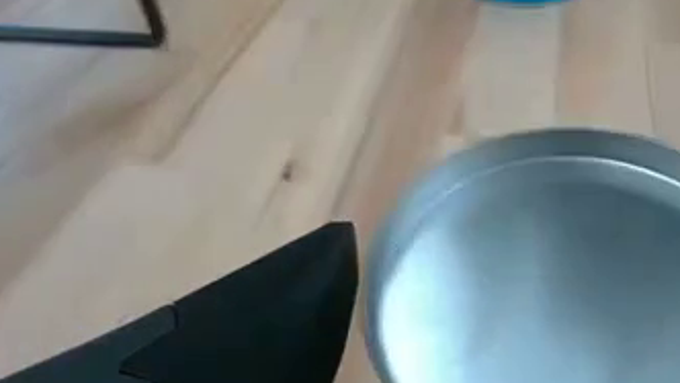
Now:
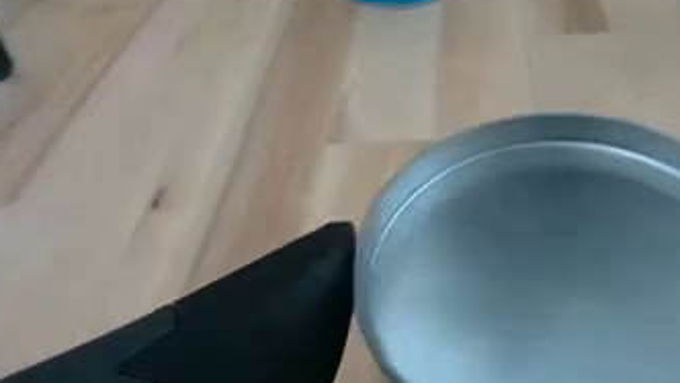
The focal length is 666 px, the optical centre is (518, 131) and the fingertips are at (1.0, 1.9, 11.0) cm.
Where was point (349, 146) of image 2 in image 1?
[464, 139]
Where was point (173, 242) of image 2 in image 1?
[300, 214]
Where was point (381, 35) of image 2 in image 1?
[503, 33]
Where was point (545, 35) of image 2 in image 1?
[666, 46]
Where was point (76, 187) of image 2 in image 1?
[216, 153]
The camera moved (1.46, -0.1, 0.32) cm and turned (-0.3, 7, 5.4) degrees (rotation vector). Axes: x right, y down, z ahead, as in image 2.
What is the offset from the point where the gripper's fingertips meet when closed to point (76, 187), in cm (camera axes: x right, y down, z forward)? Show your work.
In image 1: (216, 153)
Lens distortion: small, but the point shifts too little to triangulate reliably
Depth by eye ≈ 25.4 cm
Right of the camera ≈ -17.1 cm
Down from the camera ≈ 2.1 cm
From the fingertips = (right, down, depth) - fingertips = (-17.1, 2.1, 25.4) - (1.0, 1.9, 11.0) = (-18.1, 0.2, 14.4) cm
Between the fingers? no
